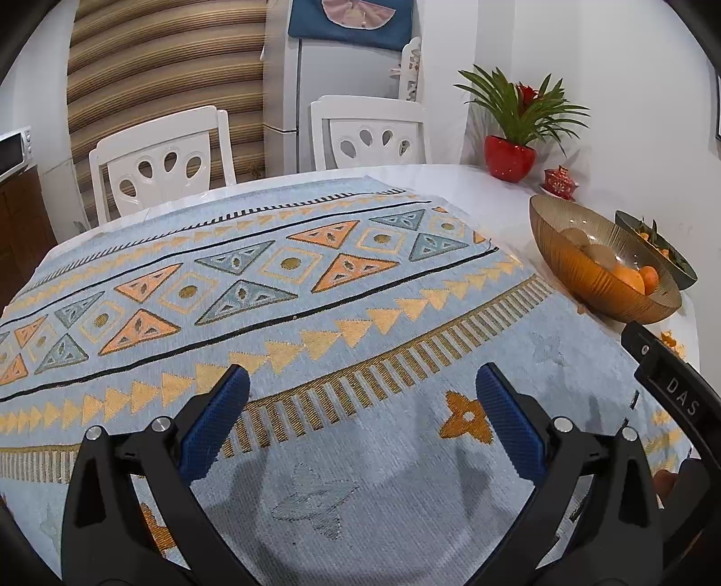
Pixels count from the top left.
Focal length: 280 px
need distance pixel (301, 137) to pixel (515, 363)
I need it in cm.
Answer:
Best guess: 112.4 cm.
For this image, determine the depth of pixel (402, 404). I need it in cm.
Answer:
Its depth is about 15.6 cm.
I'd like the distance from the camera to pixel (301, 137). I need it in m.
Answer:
Depth: 1.002 m.
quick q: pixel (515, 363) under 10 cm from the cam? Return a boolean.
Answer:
false
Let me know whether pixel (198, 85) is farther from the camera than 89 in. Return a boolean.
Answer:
false
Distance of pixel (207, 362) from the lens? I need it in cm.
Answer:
Estimated at 16.5 cm.
